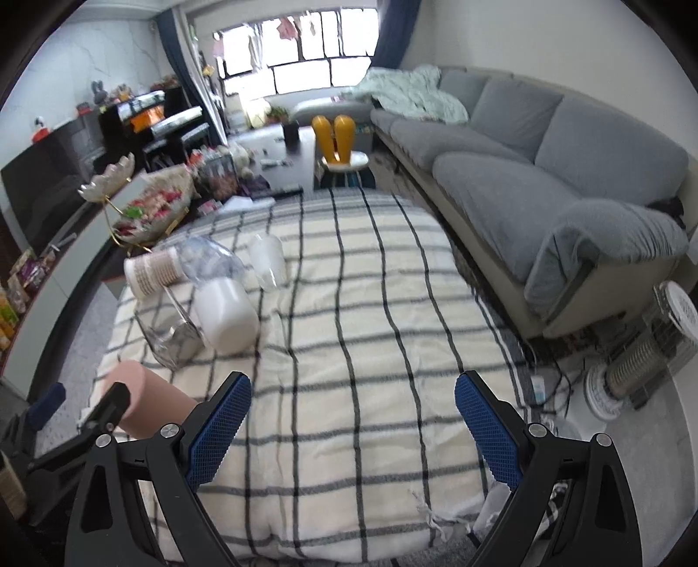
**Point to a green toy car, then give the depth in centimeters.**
Green toy car not visible.

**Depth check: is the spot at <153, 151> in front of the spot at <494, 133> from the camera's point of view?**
No.

